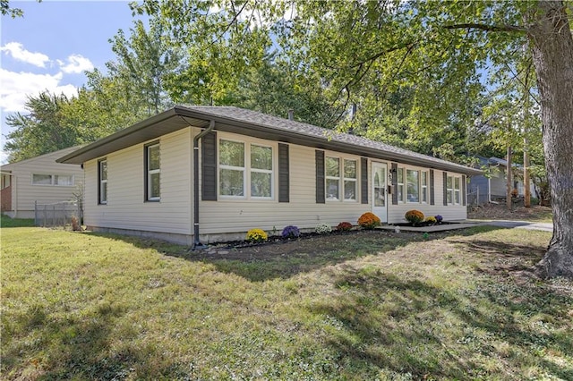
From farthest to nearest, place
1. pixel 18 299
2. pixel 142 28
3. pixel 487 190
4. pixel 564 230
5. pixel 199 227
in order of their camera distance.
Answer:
pixel 487 190 → pixel 142 28 → pixel 199 227 → pixel 564 230 → pixel 18 299

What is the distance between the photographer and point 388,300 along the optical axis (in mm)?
3742

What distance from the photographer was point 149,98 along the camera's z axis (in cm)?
2112

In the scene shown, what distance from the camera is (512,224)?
507 inches

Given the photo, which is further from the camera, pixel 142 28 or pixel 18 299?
pixel 142 28

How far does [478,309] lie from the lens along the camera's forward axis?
11.7 feet

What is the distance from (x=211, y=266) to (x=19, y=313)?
7.44ft

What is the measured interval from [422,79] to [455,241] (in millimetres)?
3880

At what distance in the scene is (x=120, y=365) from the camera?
7.87 feet

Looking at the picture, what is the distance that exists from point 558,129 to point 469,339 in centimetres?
367

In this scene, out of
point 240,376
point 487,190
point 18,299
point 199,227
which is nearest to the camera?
point 240,376

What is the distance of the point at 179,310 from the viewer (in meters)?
3.30

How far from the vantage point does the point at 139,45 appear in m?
19.8

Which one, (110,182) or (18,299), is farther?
(110,182)

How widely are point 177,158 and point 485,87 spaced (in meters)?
7.21

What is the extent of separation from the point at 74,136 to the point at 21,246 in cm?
3074

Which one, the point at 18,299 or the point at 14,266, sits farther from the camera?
the point at 14,266

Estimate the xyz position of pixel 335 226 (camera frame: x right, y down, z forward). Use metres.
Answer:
(1.49, 1.11, 10.00)

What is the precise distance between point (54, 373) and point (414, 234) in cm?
848

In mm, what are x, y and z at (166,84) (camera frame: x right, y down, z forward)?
(-6538, -5761, 17781)

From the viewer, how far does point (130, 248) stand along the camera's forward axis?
6371mm

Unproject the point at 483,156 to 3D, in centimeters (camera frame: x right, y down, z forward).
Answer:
(1792, -314, 2986)

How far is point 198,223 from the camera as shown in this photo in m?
6.68
